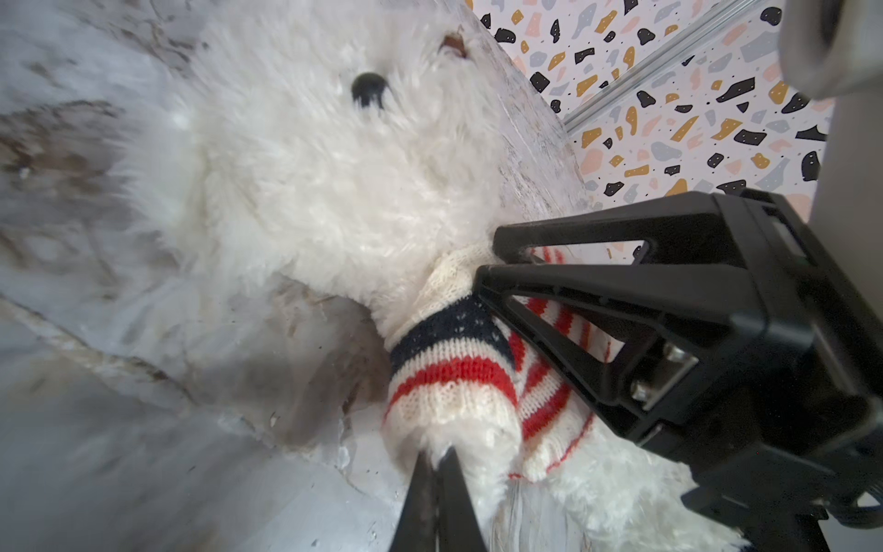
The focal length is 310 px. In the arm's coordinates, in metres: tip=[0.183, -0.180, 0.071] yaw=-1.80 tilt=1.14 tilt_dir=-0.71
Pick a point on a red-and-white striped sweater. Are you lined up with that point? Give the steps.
Red-and-white striped sweater: at (450, 367)
Going straight down, the gripper lands at: (324, 468)
Gap right in the image ~ -0.001 m
Gap up in the image ~ 0.026 m
Image right, in the arm's axes = (cos(yaw), sin(yaw)) = (cos(-1.80), sin(-1.80)) = (-0.227, -0.974)
Image up, in the arm's axes = (-sin(yaw), cos(yaw)) = (0.974, -0.227)
Move = gap right * image right + gap up * image up = -0.001 * (-0.227, -0.974) + 0.026 * (0.974, -0.227) = (0.026, -0.005) m
New position = tip + move = (0.183, -0.180) + (0.026, -0.005) = (0.209, -0.185) m
Distance to move = sqrt(0.026**2 + (-0.005)**2) = 0.026 m
Lined up (within 0.02 m)? 0.026 >= 0.02, so no
